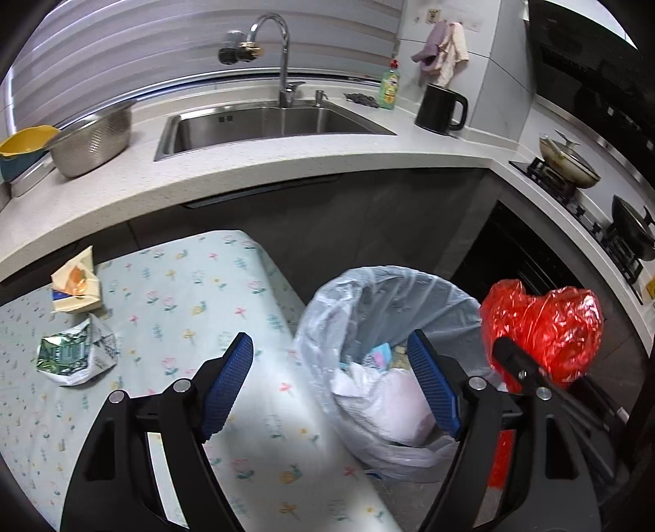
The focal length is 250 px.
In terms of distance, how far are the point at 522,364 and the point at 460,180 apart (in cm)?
73.9

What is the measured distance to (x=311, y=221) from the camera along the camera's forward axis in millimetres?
528

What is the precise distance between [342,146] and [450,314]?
360 mm

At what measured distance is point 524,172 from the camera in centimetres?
65.4

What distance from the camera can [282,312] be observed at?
27.7 centimetres

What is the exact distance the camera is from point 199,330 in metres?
0.235

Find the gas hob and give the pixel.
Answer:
(581, 197)

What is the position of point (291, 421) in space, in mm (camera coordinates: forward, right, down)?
(187, -32, 136)

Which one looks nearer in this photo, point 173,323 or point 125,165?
point 173,323

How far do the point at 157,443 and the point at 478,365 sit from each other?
0.394 meters

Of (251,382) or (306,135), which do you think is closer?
(251,382)

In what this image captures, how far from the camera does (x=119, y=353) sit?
19.3cm

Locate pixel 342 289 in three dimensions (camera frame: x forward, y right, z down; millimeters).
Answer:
(288, 16, 27)

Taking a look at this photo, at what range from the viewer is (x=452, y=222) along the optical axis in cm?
86.3

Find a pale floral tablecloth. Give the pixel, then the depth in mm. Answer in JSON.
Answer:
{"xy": [197, 295], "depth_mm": 264}

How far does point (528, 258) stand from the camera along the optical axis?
2.191 ft

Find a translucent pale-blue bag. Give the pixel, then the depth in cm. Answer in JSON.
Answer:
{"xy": [393, 311], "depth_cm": 37.4}

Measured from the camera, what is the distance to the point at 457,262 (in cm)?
98.0

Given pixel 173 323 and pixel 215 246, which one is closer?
pixel 173 323

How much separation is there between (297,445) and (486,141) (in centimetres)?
113.0
